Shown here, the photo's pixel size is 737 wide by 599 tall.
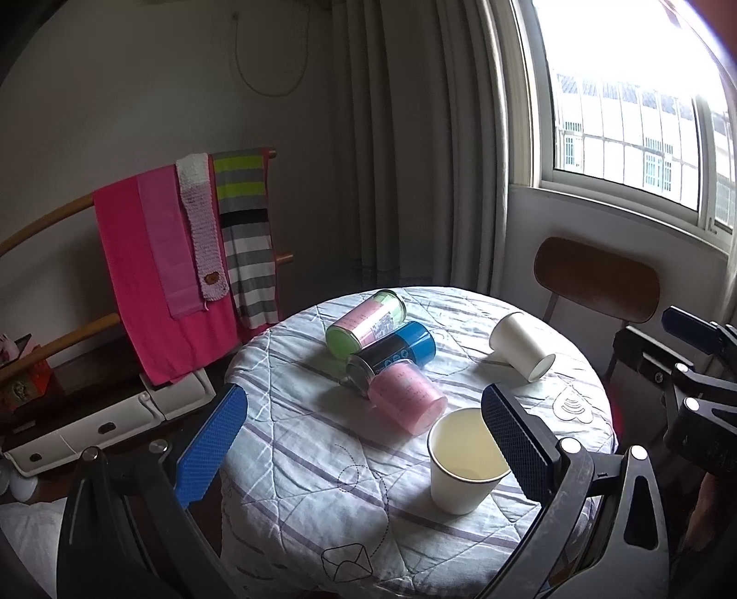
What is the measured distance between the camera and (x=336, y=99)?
4.229 ft

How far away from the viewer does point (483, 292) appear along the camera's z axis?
0.973 metres

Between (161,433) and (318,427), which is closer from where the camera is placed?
(318,427)

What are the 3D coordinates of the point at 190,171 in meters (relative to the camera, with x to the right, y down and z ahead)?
(-0.612, -0.474, 0.796)

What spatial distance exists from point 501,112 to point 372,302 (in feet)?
2.479

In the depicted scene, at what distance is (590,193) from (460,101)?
0.538 m

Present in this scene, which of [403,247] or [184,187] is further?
[403,247]

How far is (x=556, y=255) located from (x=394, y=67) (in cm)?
95.6

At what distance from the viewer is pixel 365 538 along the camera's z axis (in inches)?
7.02

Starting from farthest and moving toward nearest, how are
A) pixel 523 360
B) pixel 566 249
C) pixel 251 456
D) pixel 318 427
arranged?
pixel 566 249
pixel 523 360
pixel 318 427
pixel 251 456

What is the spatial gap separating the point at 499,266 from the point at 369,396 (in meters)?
0.793

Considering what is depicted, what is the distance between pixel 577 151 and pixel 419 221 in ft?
2.416

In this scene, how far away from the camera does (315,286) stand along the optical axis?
1566mm

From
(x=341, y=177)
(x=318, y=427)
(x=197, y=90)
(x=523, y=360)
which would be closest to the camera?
(x=318, y=427)

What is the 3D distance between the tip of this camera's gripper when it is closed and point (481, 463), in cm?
17.2

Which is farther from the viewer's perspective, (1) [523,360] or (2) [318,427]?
(1) [523,360]

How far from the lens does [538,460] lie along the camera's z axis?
0.061m

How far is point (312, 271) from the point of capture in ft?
5.014

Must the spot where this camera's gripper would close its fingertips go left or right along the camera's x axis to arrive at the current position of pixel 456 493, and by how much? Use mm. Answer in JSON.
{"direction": "right", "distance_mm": 69}

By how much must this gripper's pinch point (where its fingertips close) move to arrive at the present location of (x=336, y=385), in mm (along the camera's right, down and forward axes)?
(-33, 73, 231)

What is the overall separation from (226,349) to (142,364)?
371 millimetres

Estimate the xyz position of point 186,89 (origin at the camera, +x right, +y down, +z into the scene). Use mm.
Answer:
(-805, -982, 825)

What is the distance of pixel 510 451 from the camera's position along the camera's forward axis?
77 mm

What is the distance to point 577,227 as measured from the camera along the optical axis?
2.282 ft

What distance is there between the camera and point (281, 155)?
1.235m

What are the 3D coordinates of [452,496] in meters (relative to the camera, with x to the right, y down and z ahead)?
(0.068, 0.146, 0.170)

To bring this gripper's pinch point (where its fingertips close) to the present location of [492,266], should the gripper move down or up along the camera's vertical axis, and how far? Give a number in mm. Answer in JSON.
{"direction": "up", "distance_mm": 168}
